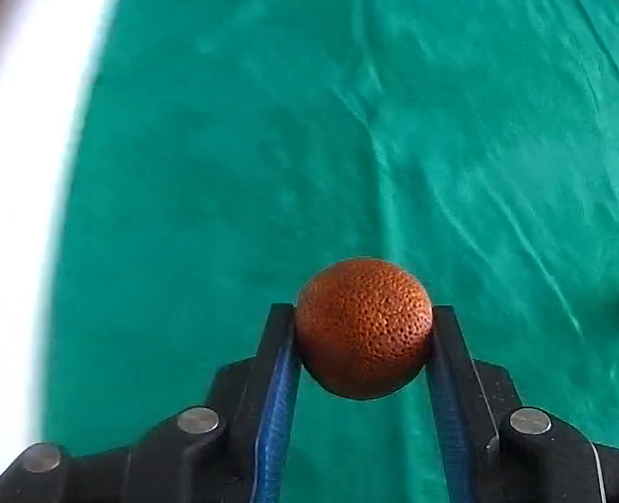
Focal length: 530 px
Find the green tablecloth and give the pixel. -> (366, 98)
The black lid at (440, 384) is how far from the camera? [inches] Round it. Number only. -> no black lid visible
